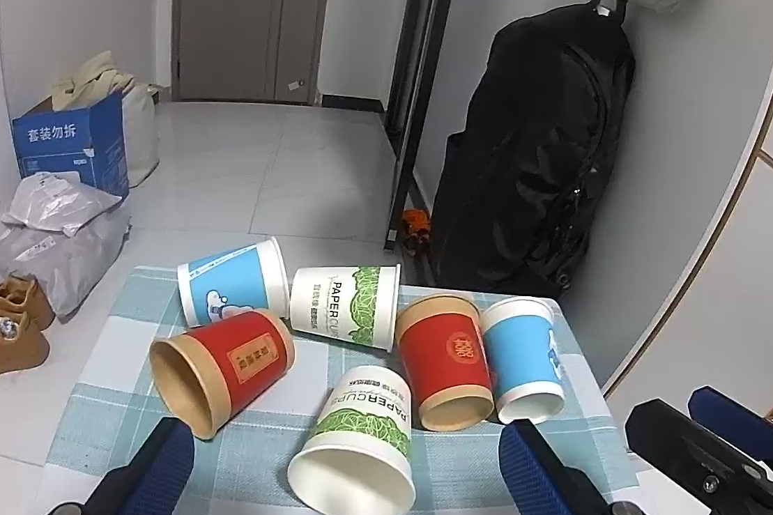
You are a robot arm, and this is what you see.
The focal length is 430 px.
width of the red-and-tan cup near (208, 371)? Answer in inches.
2.3 inches
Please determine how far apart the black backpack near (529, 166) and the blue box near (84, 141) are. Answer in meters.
1.084 meters
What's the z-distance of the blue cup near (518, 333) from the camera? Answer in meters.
0.297 meters
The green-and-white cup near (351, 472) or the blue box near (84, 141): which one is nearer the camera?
the green-and-white cup
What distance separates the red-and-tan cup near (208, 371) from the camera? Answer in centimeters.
23.3 centimeters
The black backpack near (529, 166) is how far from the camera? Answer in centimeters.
43.4 centimeters
